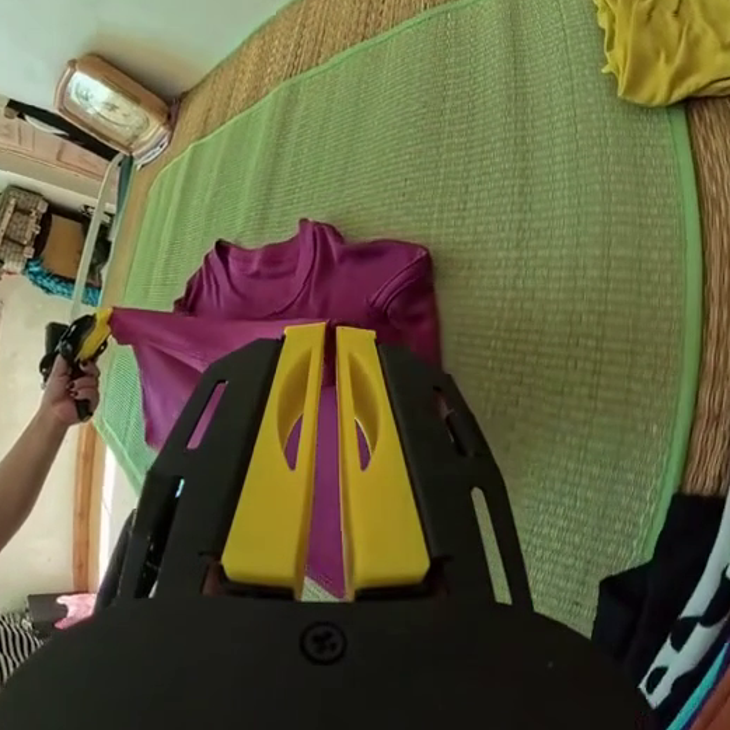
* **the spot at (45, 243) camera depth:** 1940 mm
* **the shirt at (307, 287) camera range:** 420 mm
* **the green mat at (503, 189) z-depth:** 283 mm
